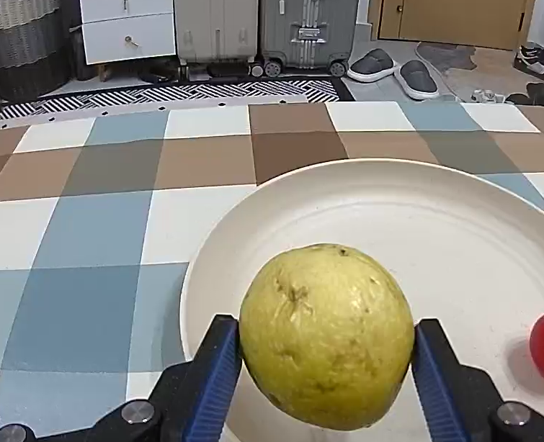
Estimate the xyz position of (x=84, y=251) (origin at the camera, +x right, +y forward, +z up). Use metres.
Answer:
(-0.118, 0.261, -0.019)

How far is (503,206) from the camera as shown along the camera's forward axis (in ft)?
0.851

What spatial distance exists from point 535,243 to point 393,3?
2875mm

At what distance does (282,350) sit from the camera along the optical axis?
101 mm

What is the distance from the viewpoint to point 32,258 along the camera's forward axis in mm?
255

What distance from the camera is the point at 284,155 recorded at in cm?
34.6

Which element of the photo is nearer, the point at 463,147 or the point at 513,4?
the point at 463,147

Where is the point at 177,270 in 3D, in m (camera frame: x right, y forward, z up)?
(-0.055, 0.251, -0.028)

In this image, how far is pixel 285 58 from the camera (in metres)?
2.010

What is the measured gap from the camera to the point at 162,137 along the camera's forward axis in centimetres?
37.1

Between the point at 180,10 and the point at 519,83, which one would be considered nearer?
the point at 180,10

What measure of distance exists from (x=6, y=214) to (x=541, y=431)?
33.8 centimetres

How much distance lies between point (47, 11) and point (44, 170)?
5.814 feet

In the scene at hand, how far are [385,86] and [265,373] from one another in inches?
81.98

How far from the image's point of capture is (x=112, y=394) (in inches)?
7.38

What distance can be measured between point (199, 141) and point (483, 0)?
313.9cm

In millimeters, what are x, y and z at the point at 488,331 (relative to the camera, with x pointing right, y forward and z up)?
(112, 207, -59)

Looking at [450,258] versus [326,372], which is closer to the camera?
[326,372]

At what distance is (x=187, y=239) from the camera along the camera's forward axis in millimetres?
271

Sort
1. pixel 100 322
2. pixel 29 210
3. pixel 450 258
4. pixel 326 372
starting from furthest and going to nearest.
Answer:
pixel 29 210, pixel 450 258, pixel 100 322, pixel 326 372

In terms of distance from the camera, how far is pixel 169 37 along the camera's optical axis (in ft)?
6.028

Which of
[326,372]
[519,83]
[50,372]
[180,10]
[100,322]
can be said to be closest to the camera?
[326,372]

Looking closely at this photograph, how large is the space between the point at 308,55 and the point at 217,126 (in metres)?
1.791
